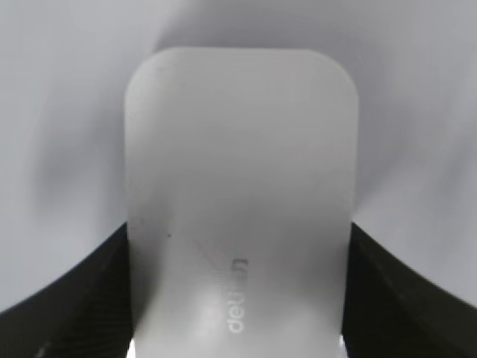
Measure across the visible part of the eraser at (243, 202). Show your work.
True size: about 6.2 cm
Endpoints: (127, 202), (352, 202)
Size in the image = 352 - 127 = 225 px
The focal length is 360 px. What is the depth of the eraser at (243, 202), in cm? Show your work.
Depth = focal length * true size / size in the image = 360 * 6.2 / 225 = 9.9 cm
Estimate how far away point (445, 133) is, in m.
0.136
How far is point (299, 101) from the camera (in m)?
0.096
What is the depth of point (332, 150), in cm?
9.9
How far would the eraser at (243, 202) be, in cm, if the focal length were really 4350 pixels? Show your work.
Depth = focal length * true size / size in the image = 4350 * 6.2 / 225 = 119.9 cm
